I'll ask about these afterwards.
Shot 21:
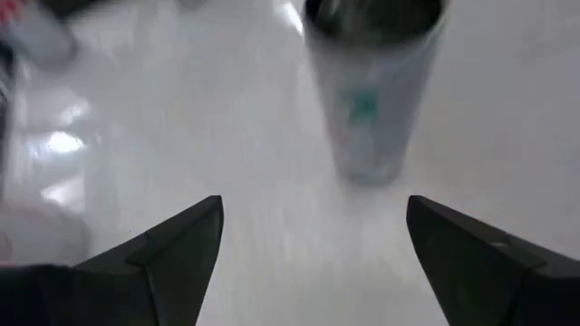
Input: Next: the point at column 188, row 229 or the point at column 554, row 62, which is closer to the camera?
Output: The point at column 188, row 229
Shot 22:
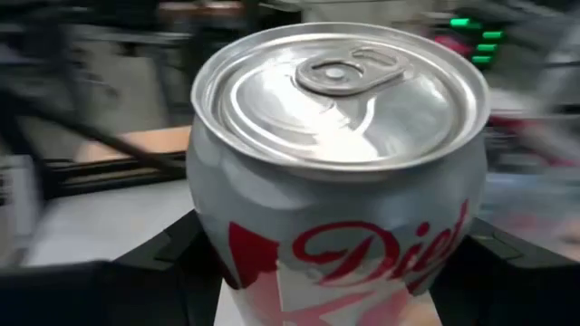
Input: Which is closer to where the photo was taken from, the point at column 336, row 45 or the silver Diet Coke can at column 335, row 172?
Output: The silver Diet Coke can at column 335, row 172
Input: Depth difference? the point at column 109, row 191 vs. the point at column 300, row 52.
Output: Approx. 49.5 cm
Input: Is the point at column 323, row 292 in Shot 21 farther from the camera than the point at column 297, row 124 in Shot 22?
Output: Yes
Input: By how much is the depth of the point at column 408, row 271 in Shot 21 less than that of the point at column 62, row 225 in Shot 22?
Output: 30.1 cm
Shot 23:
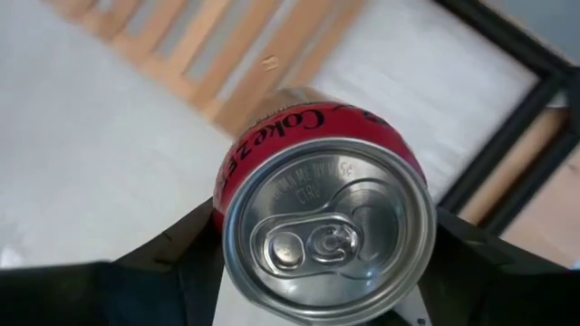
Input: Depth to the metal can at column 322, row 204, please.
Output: Approx. 7.5 cm
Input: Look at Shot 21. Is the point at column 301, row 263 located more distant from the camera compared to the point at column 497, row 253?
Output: Yes
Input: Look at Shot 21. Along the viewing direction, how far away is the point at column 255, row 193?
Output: Approx. 26.6 cm
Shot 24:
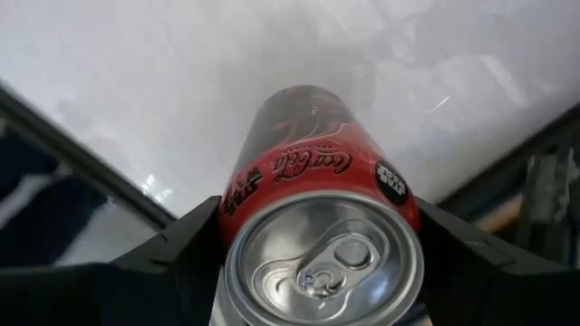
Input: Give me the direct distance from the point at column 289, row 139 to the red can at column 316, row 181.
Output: Approx. 2.1 cm
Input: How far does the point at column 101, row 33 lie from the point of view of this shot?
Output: Approx. 17.5 cm
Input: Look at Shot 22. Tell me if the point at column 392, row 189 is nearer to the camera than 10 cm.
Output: Yes
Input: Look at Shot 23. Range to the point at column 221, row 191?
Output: Approx. 8.0 cm
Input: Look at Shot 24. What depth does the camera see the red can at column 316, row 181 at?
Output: Approx. 7.1 cm
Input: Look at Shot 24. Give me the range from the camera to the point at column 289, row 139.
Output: Approx. 8.7 cm
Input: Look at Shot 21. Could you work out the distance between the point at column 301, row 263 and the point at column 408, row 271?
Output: Approx. 8.0 cm
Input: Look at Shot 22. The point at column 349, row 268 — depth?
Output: Approx. 6.3 cm
